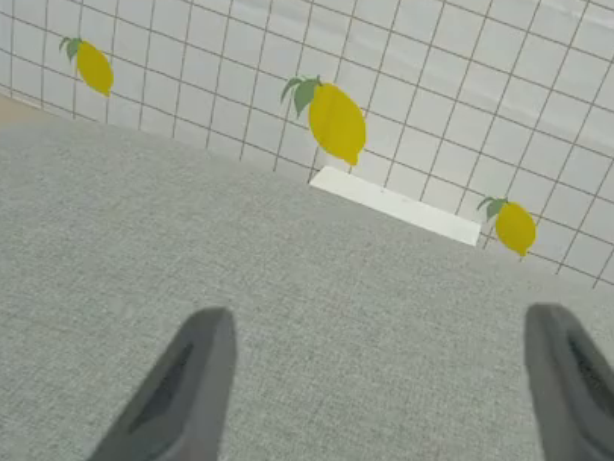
Between the spot at <75, 117> and the spot at <99, 364>, the more distant from the lens is the spot at <75, 117>.
Seen from the camera, the spot at <90, 112> lies at a depth of 104 centimeters.
Out of the spot at <551, 85> and the spot at <288, 340>, the one further from the camera is the spot at <551, 85>.
